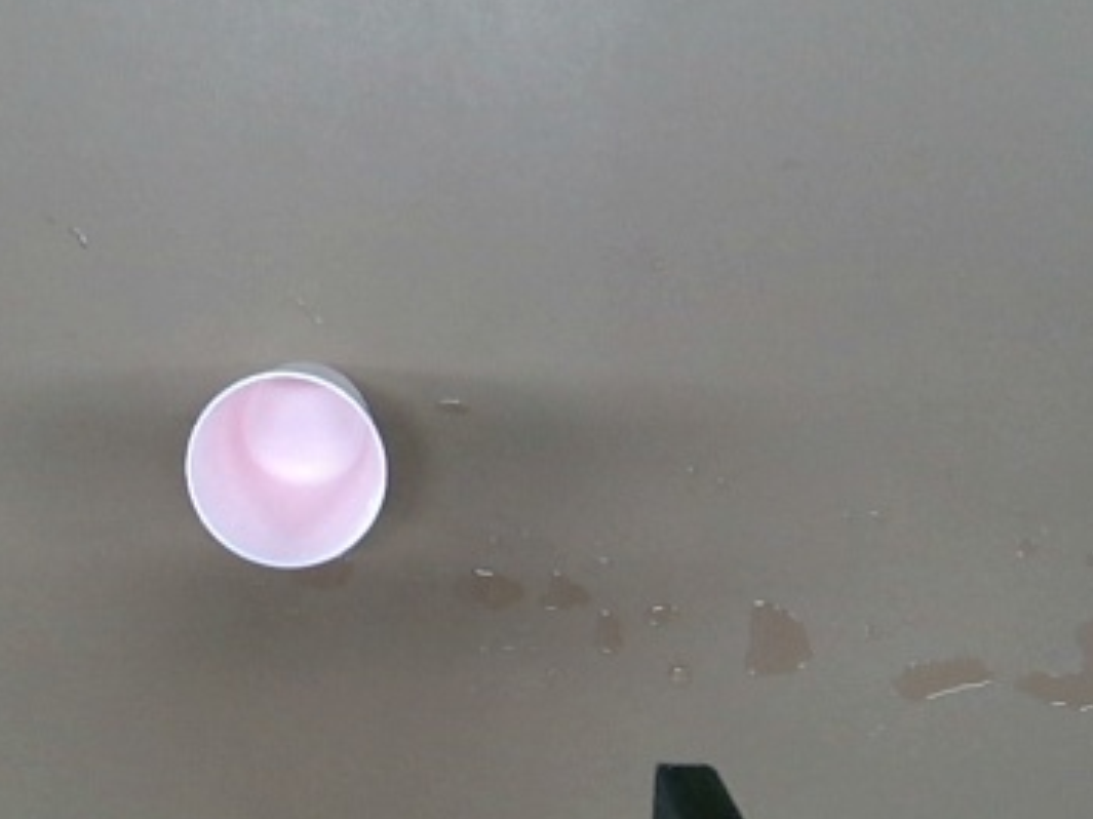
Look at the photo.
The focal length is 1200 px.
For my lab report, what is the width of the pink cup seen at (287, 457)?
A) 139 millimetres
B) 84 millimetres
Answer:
B) 84 millimetres
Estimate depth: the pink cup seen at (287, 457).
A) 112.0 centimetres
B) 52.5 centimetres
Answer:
B) 52.5 centimetres
